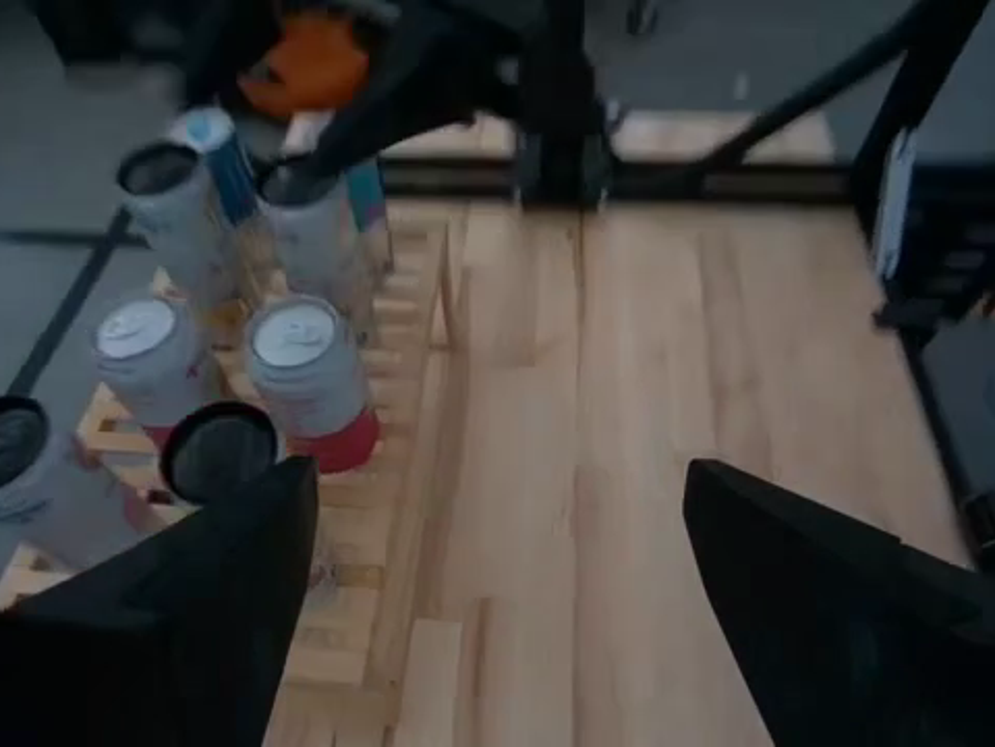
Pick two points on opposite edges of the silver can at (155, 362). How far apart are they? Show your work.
Real span ≈ 6.2 cm
Edge pixels: (116, 393), (200, 329)
Span in pixels = √((200 - 116)² + (393 - 329)²) = 106 px
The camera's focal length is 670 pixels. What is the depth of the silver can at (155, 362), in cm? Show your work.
Distance = focal length × real span / span in pixels = 670 × 6.2 / 106 = 39.2 cm
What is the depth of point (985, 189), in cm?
80.3
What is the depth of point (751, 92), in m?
2.402
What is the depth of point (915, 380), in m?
0.679
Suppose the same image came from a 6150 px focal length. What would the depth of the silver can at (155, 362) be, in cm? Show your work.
Distance = focal length × real span / span in pixels = 6150 × 6.2 / 106 = 359.7 cm
